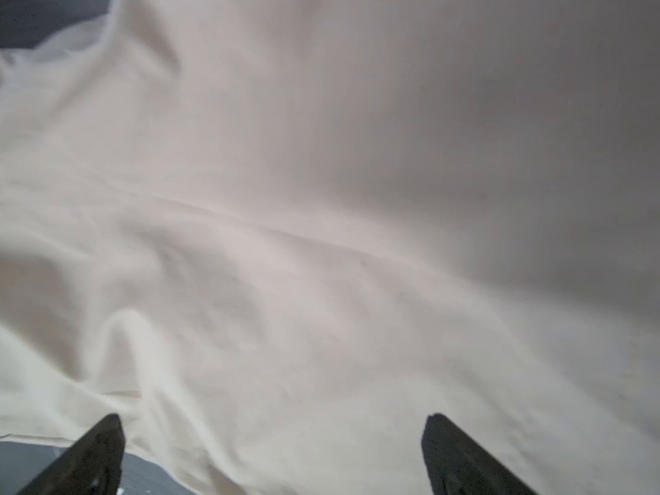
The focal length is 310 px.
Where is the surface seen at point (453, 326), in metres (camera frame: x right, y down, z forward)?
(0.057, 0.036, 0.157)

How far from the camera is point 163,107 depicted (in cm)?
17.2

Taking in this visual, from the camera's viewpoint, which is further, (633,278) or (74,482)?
(633,278)

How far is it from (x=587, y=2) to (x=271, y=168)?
0.14 metres

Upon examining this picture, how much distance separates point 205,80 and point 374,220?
0.388ft

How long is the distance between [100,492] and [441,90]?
18.1 centimetres

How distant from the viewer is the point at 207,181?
173 mm

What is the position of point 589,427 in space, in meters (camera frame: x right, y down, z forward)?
(0.109, 0.072, 0.151)

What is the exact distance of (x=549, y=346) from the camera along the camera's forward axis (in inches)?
5.91

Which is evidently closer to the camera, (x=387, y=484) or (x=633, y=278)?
(x=633, y=278)

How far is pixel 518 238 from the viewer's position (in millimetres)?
148

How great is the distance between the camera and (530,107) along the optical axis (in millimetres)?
141

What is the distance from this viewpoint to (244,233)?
6.77 inches

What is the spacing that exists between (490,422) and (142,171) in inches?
9.13

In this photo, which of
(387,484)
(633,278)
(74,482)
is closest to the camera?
(74,482)

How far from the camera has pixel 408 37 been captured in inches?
5.73

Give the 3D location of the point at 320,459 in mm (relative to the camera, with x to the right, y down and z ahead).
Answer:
(-7, 118, 182)

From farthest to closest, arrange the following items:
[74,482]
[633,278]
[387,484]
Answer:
1. [387,484]
2. [633,278]
3. [74,482]

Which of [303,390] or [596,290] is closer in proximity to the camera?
[596,290]

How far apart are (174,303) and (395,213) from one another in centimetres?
14.7

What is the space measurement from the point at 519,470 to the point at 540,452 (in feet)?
0.04

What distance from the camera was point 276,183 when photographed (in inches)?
6.49

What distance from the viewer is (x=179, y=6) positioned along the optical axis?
16.2 cm
